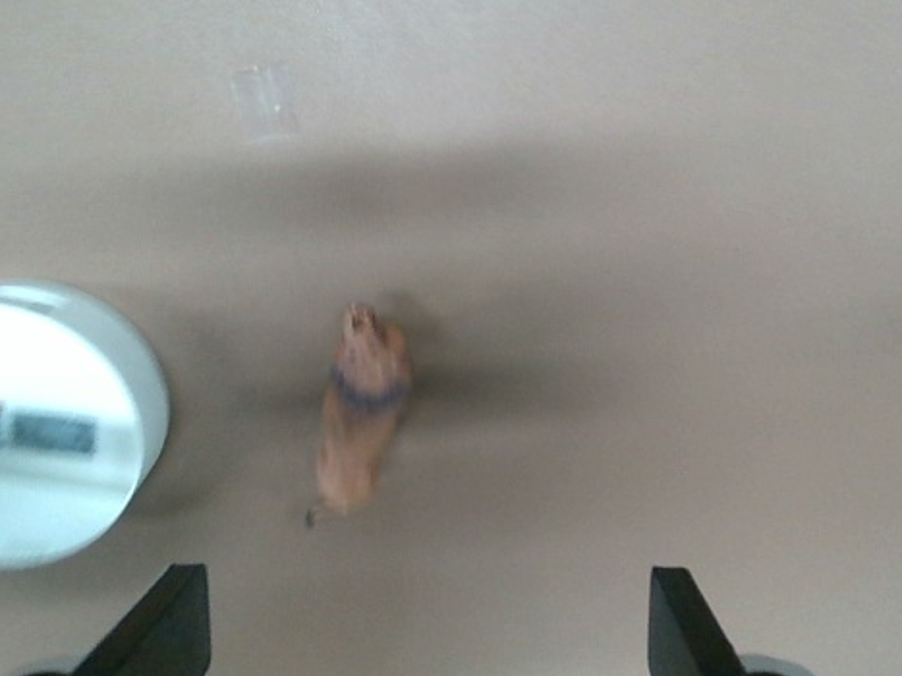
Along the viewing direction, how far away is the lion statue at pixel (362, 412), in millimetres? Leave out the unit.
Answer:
284
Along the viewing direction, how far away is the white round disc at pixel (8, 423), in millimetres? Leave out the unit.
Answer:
306
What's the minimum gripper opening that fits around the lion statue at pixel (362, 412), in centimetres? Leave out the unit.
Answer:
3.1
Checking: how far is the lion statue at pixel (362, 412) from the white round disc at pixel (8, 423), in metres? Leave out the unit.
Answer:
0.152
